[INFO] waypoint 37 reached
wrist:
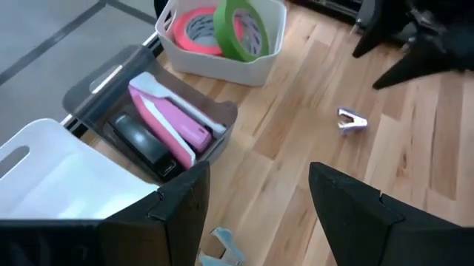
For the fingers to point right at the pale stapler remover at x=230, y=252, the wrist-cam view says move down.
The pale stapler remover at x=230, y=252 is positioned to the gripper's left.
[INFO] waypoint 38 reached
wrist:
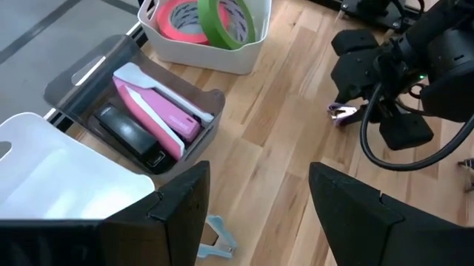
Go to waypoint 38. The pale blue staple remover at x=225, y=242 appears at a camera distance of 29.7 centimetres.
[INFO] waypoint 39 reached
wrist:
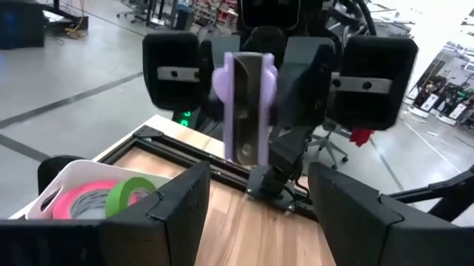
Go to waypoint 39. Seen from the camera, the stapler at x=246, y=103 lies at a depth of 10.7 centimetres.
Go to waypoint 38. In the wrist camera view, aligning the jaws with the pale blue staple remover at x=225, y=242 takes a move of 2.7 centimetres left and 17.2 centimetres down.
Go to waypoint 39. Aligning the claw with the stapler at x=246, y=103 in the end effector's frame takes 0.6 centimetres left and 3.2 centimetres up.
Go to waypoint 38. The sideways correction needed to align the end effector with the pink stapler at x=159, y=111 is 12.5 centimetres left.
